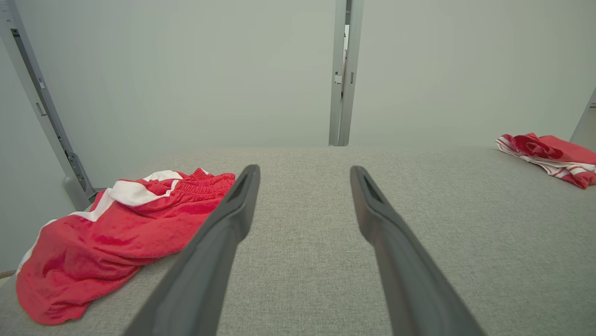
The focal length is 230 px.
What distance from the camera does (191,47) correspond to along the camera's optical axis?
0.71m

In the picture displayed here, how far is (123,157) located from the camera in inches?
34.52

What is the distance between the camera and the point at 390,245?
7.0 centimetres

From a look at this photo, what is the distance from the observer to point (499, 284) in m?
0.22

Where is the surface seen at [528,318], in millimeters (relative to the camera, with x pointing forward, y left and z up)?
(196, -218, -150)

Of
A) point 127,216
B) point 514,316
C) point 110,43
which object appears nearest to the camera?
point 514,316

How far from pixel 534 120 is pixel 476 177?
0.78m

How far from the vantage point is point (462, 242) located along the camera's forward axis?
268 millimetres

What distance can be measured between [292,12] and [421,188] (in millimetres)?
619

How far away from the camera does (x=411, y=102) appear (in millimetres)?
805

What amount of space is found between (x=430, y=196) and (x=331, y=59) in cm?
55.9

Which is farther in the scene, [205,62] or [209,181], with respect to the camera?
[205,62]

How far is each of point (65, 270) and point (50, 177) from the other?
2.011 feet

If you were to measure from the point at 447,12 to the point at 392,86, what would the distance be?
0.26 m

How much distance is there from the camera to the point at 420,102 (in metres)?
0.81

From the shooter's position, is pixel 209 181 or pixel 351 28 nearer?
pixel 209 181

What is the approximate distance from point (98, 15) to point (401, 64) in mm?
965

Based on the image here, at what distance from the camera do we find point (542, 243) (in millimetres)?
262

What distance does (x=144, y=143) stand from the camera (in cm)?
85.2

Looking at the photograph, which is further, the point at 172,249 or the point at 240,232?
the point at 172,249

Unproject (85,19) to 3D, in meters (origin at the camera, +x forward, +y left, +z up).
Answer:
(0.660, 0.654, 0.431)

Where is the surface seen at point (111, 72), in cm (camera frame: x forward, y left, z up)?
(73.3, 61.9, 29.0)

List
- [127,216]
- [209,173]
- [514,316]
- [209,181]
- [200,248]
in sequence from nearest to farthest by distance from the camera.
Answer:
[200,248] < [514,316] < [127,216] < [209,181] < [209,173]
